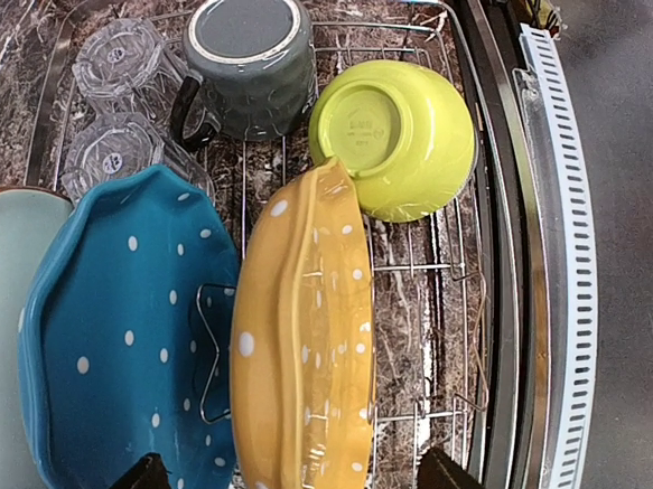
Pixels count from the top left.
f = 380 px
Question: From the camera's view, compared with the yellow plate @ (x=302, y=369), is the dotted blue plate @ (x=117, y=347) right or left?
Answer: Left.

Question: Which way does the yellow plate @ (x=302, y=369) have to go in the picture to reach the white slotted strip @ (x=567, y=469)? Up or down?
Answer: Down.

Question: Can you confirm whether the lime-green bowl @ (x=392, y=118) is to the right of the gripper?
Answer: Yes.

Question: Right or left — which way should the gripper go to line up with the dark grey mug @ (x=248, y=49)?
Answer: Left.

